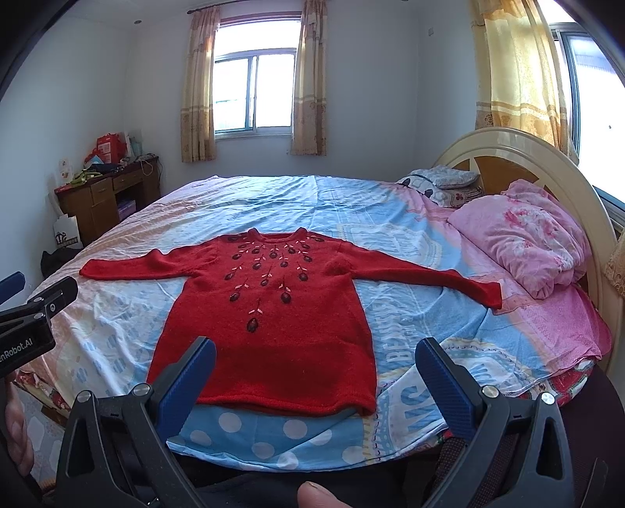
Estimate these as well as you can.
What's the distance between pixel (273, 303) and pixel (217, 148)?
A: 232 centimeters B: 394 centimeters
A
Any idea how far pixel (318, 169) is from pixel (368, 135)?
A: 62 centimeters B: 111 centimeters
A
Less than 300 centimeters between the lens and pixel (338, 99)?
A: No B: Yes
B
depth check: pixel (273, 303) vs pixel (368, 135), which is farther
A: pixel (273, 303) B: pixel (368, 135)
B
